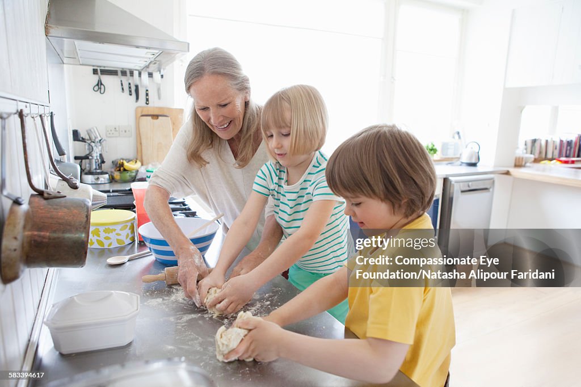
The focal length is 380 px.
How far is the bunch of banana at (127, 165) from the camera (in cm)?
253.5
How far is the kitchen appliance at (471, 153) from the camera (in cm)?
361.1
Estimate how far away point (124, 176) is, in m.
2.469
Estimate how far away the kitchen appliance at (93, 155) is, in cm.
249.8
